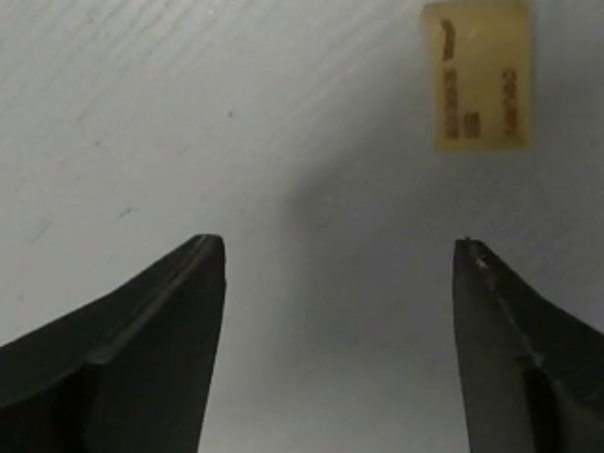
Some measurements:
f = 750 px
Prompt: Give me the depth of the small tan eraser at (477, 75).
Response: 158 mm

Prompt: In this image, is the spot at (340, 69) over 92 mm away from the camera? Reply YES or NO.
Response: YES

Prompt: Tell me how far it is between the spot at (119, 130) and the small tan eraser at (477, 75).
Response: 88 mm

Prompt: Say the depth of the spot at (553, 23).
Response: 162 mm

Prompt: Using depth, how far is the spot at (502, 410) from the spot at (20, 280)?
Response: 151 mm

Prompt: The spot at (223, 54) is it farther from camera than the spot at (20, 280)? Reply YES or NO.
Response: NO

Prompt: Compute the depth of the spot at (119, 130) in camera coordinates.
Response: 187 mm

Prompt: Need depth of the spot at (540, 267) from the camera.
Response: 186 mm

